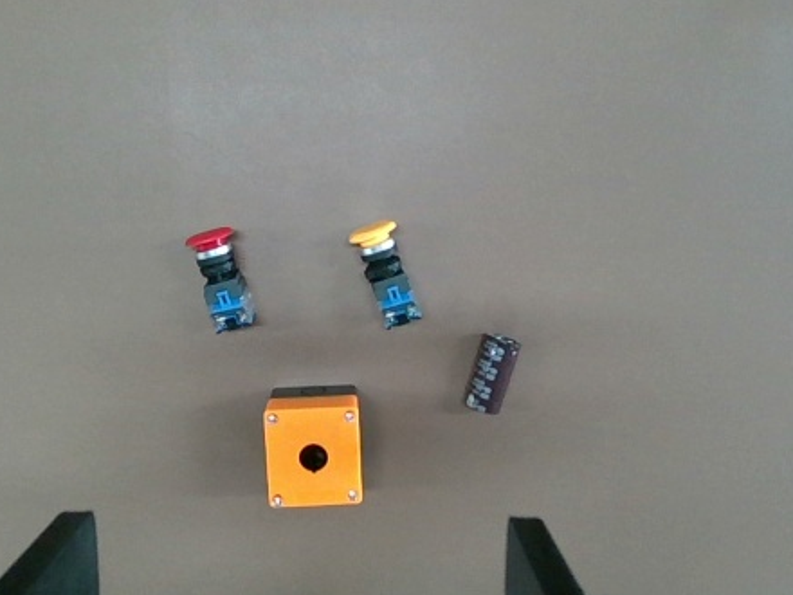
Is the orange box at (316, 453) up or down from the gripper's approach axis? It's down in the gripper's frame.
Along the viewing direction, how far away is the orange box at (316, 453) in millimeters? Roughly 551 mm from the viewpoint.
